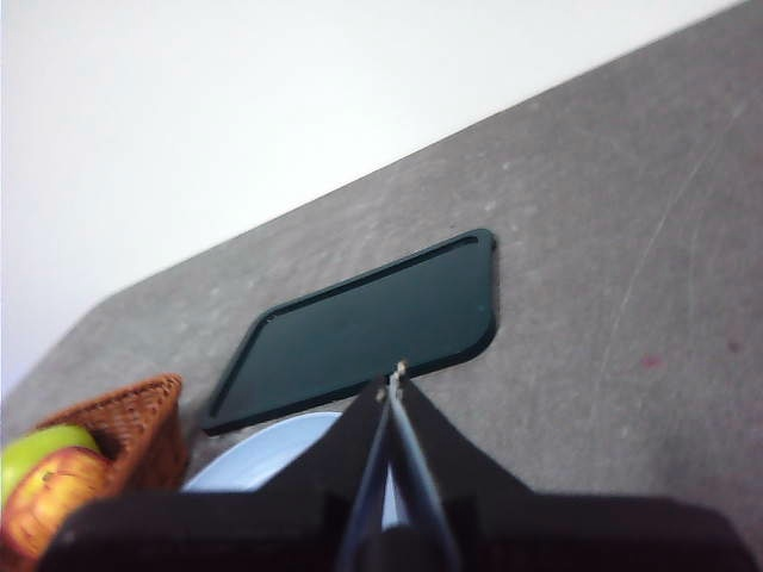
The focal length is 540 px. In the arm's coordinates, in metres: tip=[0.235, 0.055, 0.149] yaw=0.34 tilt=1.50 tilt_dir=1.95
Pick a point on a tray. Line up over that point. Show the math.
Tray: at (364, 323)
Spot straight below the gripper: below the image
Error right in the image ≈ -0.087 m
Error up in the image ≈ 0.291 m
Image right, in the arm's axes = (cos(yaw), sin(yaw)) = (cos(0.34), sin(0.34)) = (0.943, 0.333)
Image up, in the arm's axes = (-sin(yaw), cos(yaw)) = (-0.333, 0.943)
Move = error right * image right + error up * image up = -0.087 * (0.943, 0.333) + 0.291 * (-0.333, 0.943) = (-0.179, 0.245) m
Goal = tip + move = (0.235, 0.055) + (-0.179, 0.245) = (0.056, 0.300) m
Distance to move = sqrt((-0.179)^2 + 0.245^2) = 0.303 m
Lined up already (within 0.02 m)? 0.303 >= 0.02, so no
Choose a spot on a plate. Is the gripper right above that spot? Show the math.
Plate: at (256, 466)
Spot straight below the gripper: below the image
Error right in the image ≈ -0.160 m
Error up in the image ≈ 0.164 m
Image right, in the arm's axes = (cos(yaw), sin(yaw)) = (cos(0.34), sin(0.34)) = (0.943, 0.333)
Image up, in the arm's axes = (-sin(yaw), cos(yaw)) = (-0.333, 0.943)
Move = error right * image right + error up * image up = -0.160 * (0.943, 0.333) + 0.164 * (-0.333, 0.943) = (-0.205, 0.101) m
Goal = tip + move = (0.235, 0.055) + (-0.205, 0.101) = (0.030, 0.156) m
Distance to move = sqrt((-0.205)^2 + 0.101^2) = 0.229 m
Lined up (within 0.02 m)? 0.229 >= 0.02, so no
